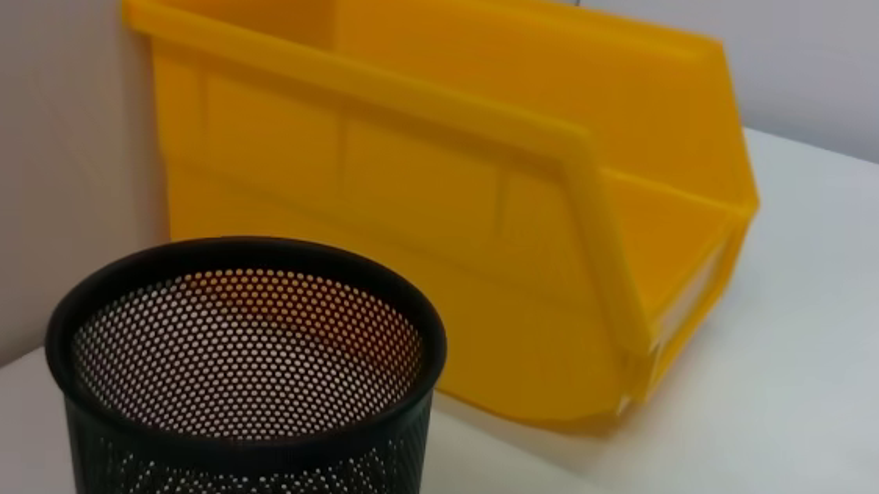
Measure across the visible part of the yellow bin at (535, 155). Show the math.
Real span ≈ 23.6 cm
Opposite edges: (159, 119), (735, 258)
Span in the image = sqrt((735 - 159)^2 + (258 - 119)^2) = 593 px
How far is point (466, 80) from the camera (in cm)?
43.0
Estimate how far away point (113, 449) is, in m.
0.178
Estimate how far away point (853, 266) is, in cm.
49.8
